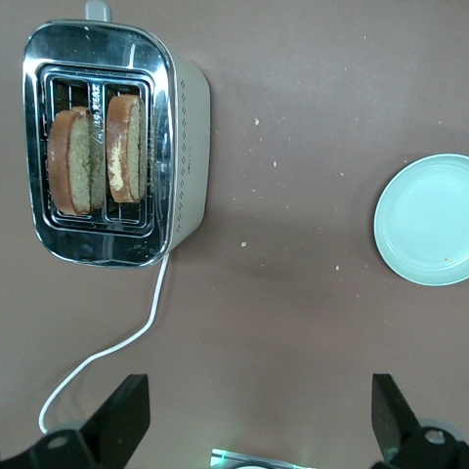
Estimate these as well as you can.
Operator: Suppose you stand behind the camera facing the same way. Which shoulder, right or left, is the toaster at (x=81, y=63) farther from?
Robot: right
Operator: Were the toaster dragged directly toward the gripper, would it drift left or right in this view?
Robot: right
